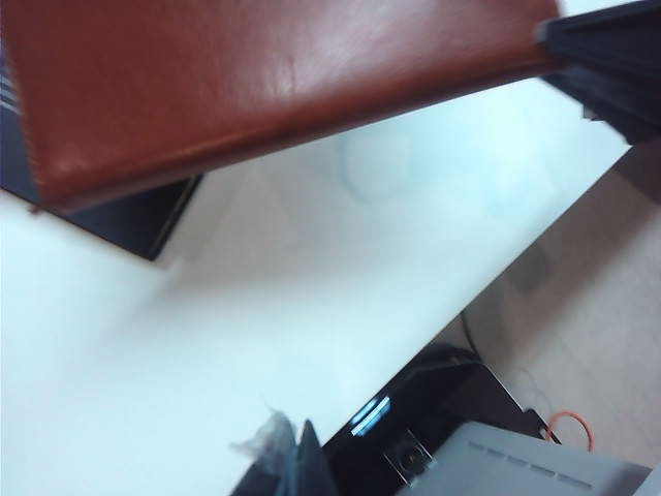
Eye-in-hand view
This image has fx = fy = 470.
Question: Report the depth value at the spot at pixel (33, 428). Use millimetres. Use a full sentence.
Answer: In camera coordinates, the spot at pixel (33, 428) has a depth of 287 mm.

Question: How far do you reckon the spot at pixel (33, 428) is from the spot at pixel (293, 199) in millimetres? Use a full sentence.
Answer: The direct distance between the spot at pixel (33, 428) and the spot at pixel (293, 199) works out to 217 mm.

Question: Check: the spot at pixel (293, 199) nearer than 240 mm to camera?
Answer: no

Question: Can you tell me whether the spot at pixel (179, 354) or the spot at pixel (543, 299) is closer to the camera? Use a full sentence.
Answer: In this photo, of the spot at pixel (179, 354) and the spot at pixel (543, 299), the one closer to the camera is the spot at pixel (179, 354).

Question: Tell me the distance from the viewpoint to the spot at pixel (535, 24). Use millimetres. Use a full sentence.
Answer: In this image, the depth of the spot at pixel (535, 24) is roughly 188 mm.

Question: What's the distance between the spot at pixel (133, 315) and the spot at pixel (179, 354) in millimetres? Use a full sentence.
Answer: Taking depth into account, the spot at pixel (133, 315) and the spot at pixel (179, 354) are 39 mm apart.

